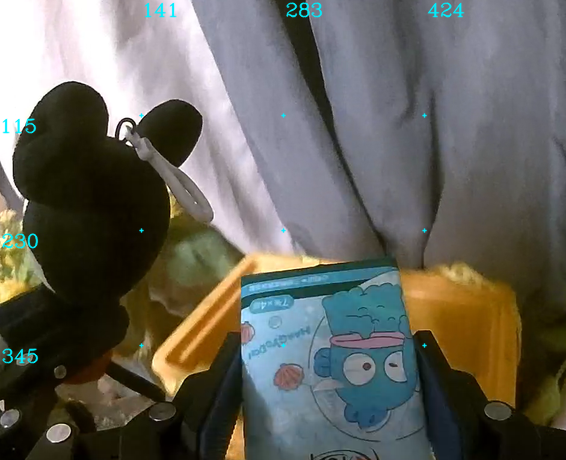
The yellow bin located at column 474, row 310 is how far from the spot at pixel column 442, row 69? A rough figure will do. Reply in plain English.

Just about 23 cm.

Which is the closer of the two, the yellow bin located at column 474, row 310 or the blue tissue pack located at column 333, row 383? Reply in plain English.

The blue tissue pack, it seems.

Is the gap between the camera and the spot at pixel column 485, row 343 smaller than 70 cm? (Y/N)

Y

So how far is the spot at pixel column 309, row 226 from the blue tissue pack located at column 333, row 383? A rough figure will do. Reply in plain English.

Around 30 cm.

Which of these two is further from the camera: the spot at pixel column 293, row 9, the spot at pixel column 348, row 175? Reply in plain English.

The spot at pixel column 348, row 175, it's more distant.

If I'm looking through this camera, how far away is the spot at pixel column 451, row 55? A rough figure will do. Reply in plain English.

Around 23 cm.

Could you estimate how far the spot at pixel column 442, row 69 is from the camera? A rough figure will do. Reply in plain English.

The camera is 25 cm from the spot at pixel column 442, row 69.

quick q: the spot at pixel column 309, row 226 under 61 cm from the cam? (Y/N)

Y

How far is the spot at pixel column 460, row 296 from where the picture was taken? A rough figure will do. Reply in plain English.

The spot at pixel column 460, row 296 sits about 32 cm away.

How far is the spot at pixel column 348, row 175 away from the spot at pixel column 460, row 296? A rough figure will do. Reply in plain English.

Somewhere around 16 cm.

